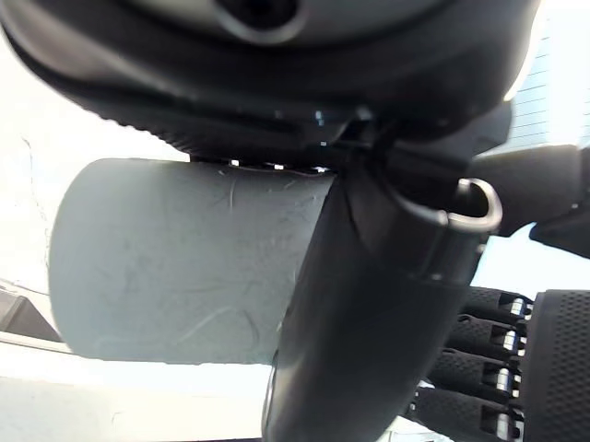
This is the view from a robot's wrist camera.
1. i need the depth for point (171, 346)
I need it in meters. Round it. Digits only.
0.08
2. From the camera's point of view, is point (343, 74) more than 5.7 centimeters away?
No.
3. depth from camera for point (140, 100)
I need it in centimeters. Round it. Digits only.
5
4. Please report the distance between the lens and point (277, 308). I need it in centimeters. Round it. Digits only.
8
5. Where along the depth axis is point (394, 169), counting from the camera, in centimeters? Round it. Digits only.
5
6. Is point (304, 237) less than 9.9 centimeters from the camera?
Yes.
